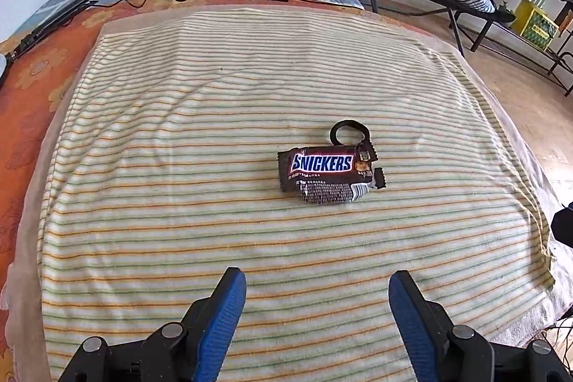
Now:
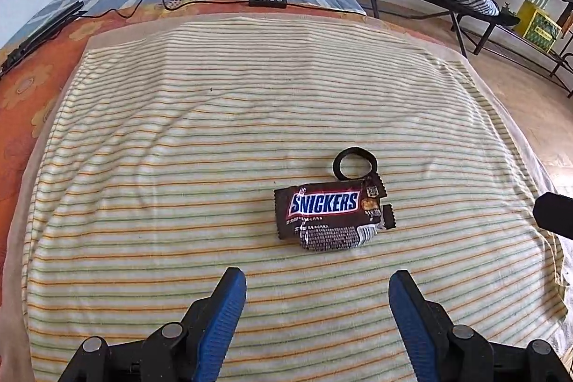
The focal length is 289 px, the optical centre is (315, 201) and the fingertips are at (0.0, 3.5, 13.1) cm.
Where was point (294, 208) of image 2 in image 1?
[295, 165]
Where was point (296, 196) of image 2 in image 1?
[297, 156]
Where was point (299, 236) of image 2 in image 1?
[300, 189]
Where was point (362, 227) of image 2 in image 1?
[356, 185]
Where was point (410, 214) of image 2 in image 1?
[399, 178]
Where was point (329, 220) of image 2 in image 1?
[326, 178]
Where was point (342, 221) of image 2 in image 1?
[337, 179]
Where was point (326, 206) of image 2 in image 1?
[324, 166]
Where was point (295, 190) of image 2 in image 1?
[296, 151]
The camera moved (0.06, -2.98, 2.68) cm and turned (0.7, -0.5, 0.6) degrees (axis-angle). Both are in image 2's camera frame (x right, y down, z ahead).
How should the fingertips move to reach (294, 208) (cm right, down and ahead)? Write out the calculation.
In image 1: (295, 165)
Lens distortion: small
Without the rotation = (295, 165) rotated by (-0.7, 0.5, -0.6) degrees = (297, 169)
Disparity in y = 169 - 208 = -39 px
Pixels from centre = 169 - 201 = -32 px
Depth = (focal length * move down - pixels from centre * move ahead) / disparity = (289 * (-2.98) - (-32) * 2.68) / (-39) = (-861.22 - (-85.76)) / (-39) = -775.46 / (-39) = 19.9 cm
Right of the camera = (x - centre x) * depth / focal length = (294 - 315) * 19.9 / 289 = -1.4 cm
Down from the camera = (y - centre y) * depth / focal length = (208 - 201) * 19.9 / 289 = 0.5 cm
Offset = (right, down, depth) - fingertips = (-1.4, 0.5, 19.9) - (0.0, 3.5, 13.1) = (-1.4, -3.0, 6.8) cm
Between the fingers? no
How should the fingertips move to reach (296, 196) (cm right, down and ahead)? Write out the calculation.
In image 1: (297, 156)
Lens distortion: small
Without the rotation = (297, 156) rotated by (-0.7, 0.5, -0.6) degrees = (299, 160)
Disparity in y = 160 - 196 = -36 px
Pixels from centre = 160 - 201 = -41 px
Depth = (focal length * move down - pixels from centre * move ahead) / disparity = (289 * (-2.98) - (-41) * 2.68) / (-36) = (-861.22 - (-109.88)) / (-36) = -751.34 / (-36) = 20.9 cm
Right of the camera = (x - centre x) * depth / focal length = (296 - 315) * 20.9 / 289 = -1.4 cm
Down from the camera = (y - centre y) * depth / focal length = (196 - 201) * 20.9 / 289 = -0.4 cm
Offset = (right, down, depth) - fingertips = (-1.4, -0.4, 20.9) - (0.0, 3.5, 13.1) = (-1.4, -3.9, 7.8) cm
Between the fingers? no
